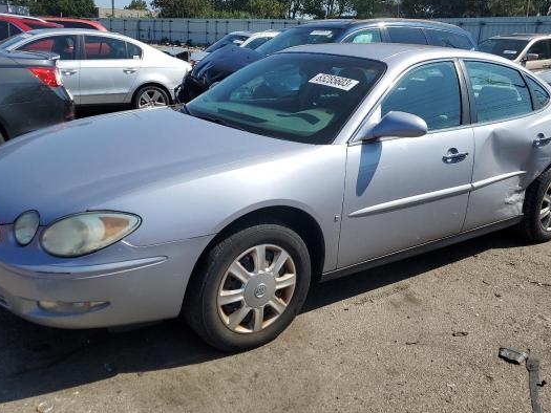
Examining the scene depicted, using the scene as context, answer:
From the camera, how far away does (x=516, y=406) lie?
2.73 meters

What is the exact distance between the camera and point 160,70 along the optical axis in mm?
9012

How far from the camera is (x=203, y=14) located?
7651 cm

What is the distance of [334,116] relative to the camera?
330 cm

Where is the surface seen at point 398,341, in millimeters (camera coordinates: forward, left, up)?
(3206, -681, -747)

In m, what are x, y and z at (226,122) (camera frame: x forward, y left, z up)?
(3.50, 0.30, 0.52)

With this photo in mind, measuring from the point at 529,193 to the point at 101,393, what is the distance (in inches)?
135

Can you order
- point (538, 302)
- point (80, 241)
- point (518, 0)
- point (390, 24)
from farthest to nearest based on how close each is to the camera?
1. point (518, 0)
2. point (390, 24)
3. point (538, 302)
4. point (80, 241)

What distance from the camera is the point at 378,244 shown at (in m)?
3.42

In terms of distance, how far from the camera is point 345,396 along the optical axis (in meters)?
2.71

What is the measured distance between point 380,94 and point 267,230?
1144 mm

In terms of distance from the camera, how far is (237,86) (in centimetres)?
404

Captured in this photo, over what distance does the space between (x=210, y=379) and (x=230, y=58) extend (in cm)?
587

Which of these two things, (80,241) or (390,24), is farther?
(390,24)

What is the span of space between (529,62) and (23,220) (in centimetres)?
1265

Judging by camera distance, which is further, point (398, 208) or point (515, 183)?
point (515, 183)

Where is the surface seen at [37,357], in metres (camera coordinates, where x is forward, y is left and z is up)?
(2.83, 1.17, -0.74)

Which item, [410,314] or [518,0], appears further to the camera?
[518,0]

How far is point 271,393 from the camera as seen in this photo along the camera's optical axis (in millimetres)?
2698

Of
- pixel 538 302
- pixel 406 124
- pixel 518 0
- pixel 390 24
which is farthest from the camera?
pixel 518 0

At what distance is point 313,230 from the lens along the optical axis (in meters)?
3.11

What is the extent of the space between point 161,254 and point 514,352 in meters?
2.00

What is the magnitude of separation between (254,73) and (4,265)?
2.24 m
